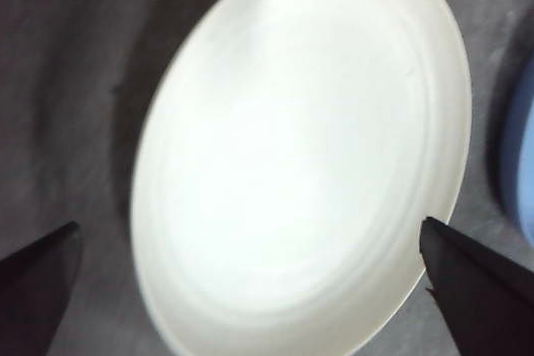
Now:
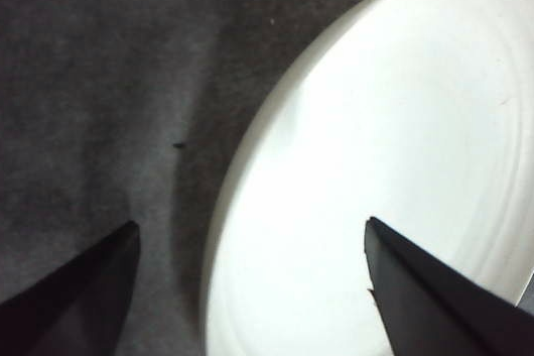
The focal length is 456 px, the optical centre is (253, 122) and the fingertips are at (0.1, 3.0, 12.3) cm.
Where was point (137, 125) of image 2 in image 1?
[79, 69]
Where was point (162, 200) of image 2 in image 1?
[102, 134]
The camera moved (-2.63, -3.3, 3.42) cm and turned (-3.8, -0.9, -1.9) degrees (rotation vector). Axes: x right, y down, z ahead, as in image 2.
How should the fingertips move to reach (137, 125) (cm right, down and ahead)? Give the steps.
In image 1: (79, 69)
Lens distortion: small
Without the rotation = (79, 69) rotated by (3.8, 0.9, 1.9) degrees = (88, 33)
Disparity in y = 33 - 125 = -92 px
Pixels from centre = 33 - 122 = -89 px
Depth = (focal length * move down - pixels from centre * move ahead) / disparity = (456 * (-3.3) - (-89) * 3.42) / (-92) = (-1504.8 - (-304.38)) / (-92) = -1200.42 / (-92) = 13.0 cm
Right of the camera = (x - centre x) * depth / focal length = (137 - 253) * 13.0 / 456 = -3.3 cm
Down from the camera = (y - centre y) * depth / focal length = (125 - 122) * 13.0 / 456 = 0.1 cm
Offset = (right, down, depth) - fingertips = (-3.3, 0.1, 13.0) - (0.1, 3.0, 12.3) = (-3.4, -2.9, 0.7) cm
Is that point where the fingertips would close? no
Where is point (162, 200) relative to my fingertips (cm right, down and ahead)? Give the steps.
In image 1: (102, 134)
Lens distortion: small
Without the rotation = (102, 134) rotated by (3.8, 0.9, 1.9) degrees = (110, 99)
Disparity in y = 99 - 200 = -101 px
Pixels from centre = 99 - 122 = -23 px
Depth = (focal length * move down - pixels from centre * move ahead) / disparity = (456 * (-3.3) - (-23) * 3.42) / (-101) = (-1504.8 - (-78.66)) / (-101) = -1426.14 / (-101) = 14.1 cm
Right of the camera = (x - centre x) * depth / focal length = (162 - 253) * 14.1 / 456 = -2.8 cm
Down from the camera = (y - centre y) * depth / focal length = (200 - 122) * 14.1 / 456 = 2.4 cm
Offset = (right, down, depth) - fingertips = (-2.8, 2.4, 14.1) - (0.1, 3.0, 12.3) = (-2.9, -0.6, 1.8) cm
Is that point where the fingertips would close? no
